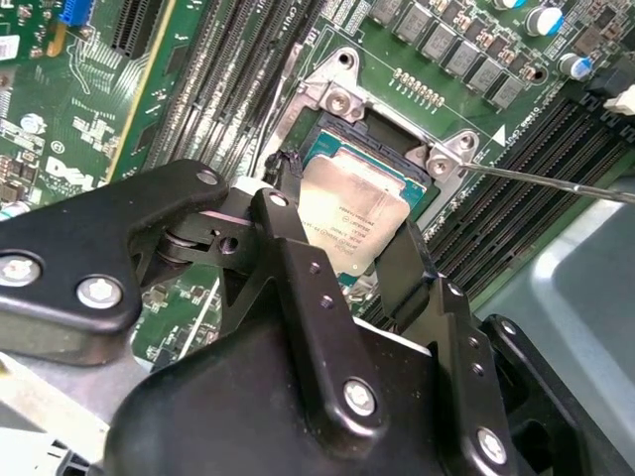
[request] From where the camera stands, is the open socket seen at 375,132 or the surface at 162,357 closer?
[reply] the open socket seen at 375,132
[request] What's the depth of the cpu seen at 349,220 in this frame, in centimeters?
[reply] 15 cm
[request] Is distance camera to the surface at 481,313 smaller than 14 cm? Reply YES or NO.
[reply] NO
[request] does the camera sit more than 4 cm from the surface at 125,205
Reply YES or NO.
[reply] YES
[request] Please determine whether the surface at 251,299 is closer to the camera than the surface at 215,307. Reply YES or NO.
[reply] YES
